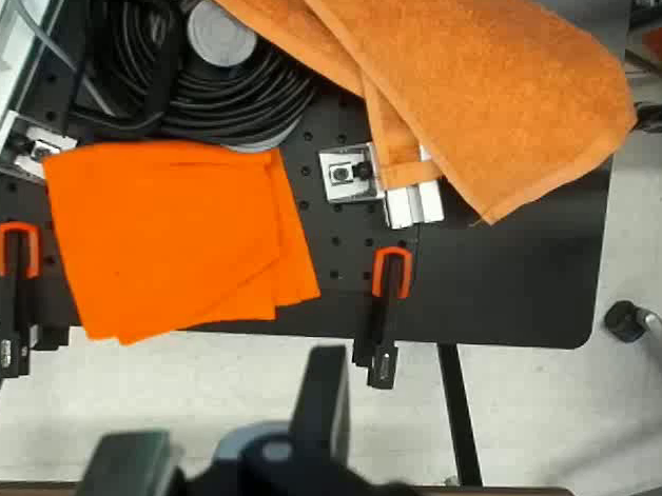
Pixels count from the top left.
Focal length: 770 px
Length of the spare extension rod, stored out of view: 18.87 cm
1. How far is the black board at [517, 290] away from the spot at [277, 492]? Use a full sentence.
A string stretched from the black board at [517, 290] to the spot at [277, 492] would measure 51.7 centimetres.
2. Which is nearest the camera out of the spot at [368, 489] and the black board at [517, 290]? Use a full sentence.
Depth-wise, of the spot at [368, 489] and the black board at [517, 290], the nearer is the spot at [368, 489].
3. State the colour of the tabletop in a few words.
Black
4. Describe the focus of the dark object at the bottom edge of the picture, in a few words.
Blurry, out of focus
5. Given the spot at [27, 131] and the spot at [277, 492], return the one closer to the camera. Use a full sentence.
Of the spot at [27, 131] and the spot at [277, 492], the lower depth value goes to the spot at [277, 492].
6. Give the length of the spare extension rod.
18.87 cm
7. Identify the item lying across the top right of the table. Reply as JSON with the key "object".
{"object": "towel"}
8. I need to know which is nearer the camera, the spot at [195, 252] or the spot at [175, 468]. Use a full sentence.
Of the spot at [175, 468] and the spot at [195, 252], the one nearer the lens is the spot at [175, 468].
